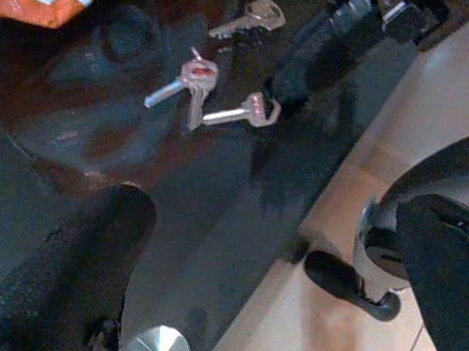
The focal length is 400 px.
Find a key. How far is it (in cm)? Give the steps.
Pixel: (263, 13)
Edges: (209, 34), (281, 10)
Apparent size = √((281 - 209)² + (34 - 10)²) = 76 px
Real size ≈ 5.1 cm
Depth = focal length · real size / apparent size = 400 · 5.1 / 76 = 26.8 cm
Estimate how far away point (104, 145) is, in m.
0.233
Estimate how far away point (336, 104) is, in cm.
24.1
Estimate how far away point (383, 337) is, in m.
0.801
